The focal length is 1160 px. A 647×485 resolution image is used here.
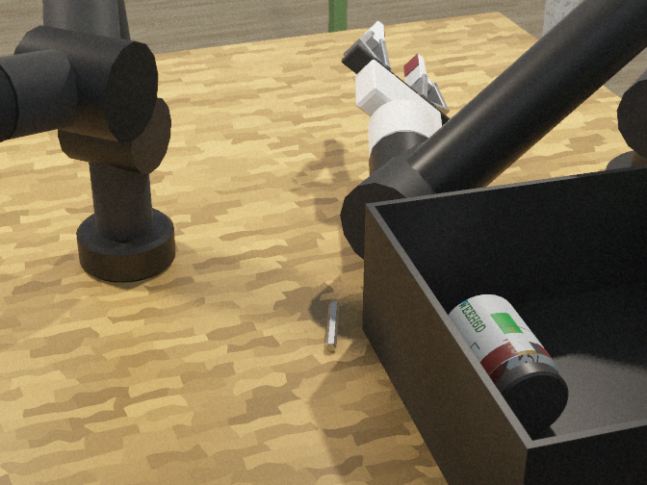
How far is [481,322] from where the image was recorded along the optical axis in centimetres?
86.6

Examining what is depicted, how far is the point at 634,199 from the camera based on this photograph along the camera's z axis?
38.43 inches

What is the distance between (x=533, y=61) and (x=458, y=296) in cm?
20.8

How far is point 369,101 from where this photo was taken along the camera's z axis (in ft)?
3.62

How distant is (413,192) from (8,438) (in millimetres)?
378

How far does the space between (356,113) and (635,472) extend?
72.0 centimetres

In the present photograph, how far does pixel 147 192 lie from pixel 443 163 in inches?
10.25

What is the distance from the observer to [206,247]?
3.549 feet

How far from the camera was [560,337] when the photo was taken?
95.6 centimetres

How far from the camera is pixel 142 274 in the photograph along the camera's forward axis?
3.365 ft

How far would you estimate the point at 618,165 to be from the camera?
1.15 metres

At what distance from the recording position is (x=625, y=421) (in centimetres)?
86.4

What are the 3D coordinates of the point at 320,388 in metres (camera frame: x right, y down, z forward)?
(-0.003, 0.114, 0.901)

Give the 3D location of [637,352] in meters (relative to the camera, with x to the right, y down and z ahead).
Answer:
(0.255, 0.089, 0.938)

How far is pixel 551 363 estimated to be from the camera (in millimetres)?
837

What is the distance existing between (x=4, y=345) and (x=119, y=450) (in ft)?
0.56

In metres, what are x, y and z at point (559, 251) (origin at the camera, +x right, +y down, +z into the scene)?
(0.200, 0.008, 0.981)
